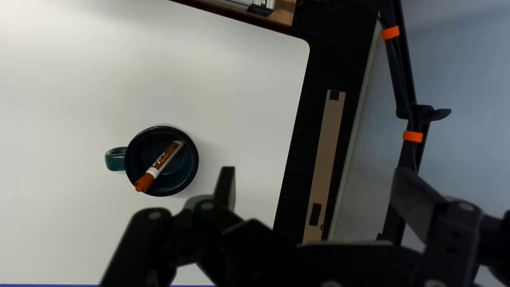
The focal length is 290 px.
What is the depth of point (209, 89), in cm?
51.4
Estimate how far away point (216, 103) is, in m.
0.522
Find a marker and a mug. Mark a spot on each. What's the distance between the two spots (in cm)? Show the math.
Marker: at (144, 182), depth: about 40.7 cm
Mug: at (132, 158), depth: about 41.2 cm
Offset in the image plane: about 3.8 cm
Depth offset = 41.2 - 40.7 = 0.5 cm
Total distance = sqrt(offset in the image plane^2 + depth offset^2) = sqrt(3.8^2 + 0.5^2) = 3.8 cm
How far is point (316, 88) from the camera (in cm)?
140.9
